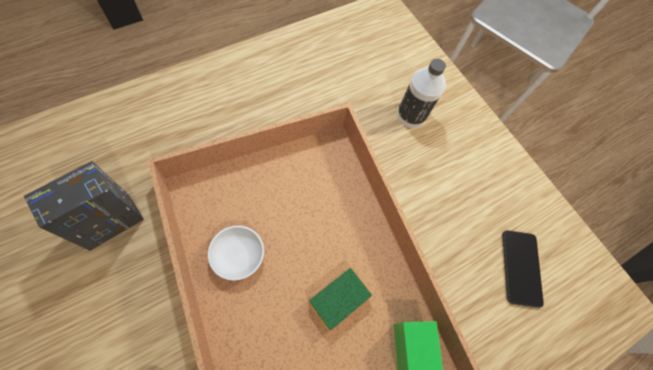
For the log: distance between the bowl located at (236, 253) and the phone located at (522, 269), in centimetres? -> 55.0 cm.
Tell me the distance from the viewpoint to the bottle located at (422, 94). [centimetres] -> 73.1 cm.
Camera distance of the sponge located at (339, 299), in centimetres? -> 64.6 cm.
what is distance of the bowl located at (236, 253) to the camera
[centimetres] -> 68.7 cm.
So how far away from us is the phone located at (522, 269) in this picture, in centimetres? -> 72.4 cm.
